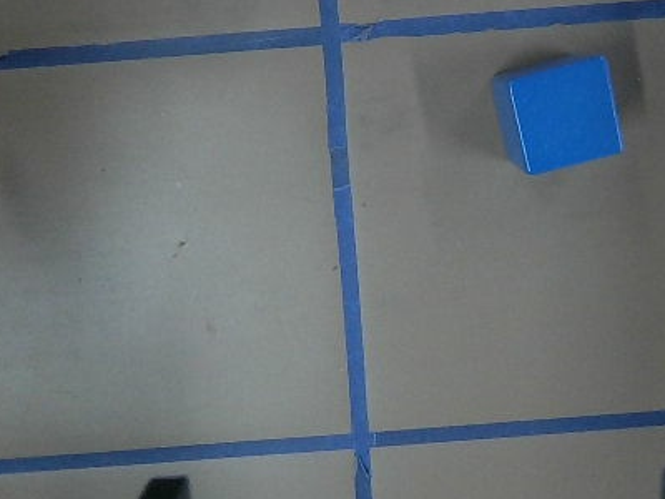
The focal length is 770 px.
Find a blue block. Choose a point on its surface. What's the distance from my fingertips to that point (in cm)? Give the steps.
Where the fingertips would meet: at (421, 489), depth ~ 16.0 cm
Blue block: at (556, 115), depth ~ 37.7 cm
Forward = object depth - fingertip depth = 37.7 - 16.0 = 21.7 cm
Right of the fingertips ~ 8.2 cm
Down from the fingertips ~ -10.4 cm
Total distance = sqrt(forward**2 + right**2 + down**2) = sqrt(21.7**2 + 8.2**2 + (-10.4)**2) = 25.4 cm
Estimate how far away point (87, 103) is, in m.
0.424
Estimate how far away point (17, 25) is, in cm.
41.5
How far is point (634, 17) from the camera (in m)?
0.417
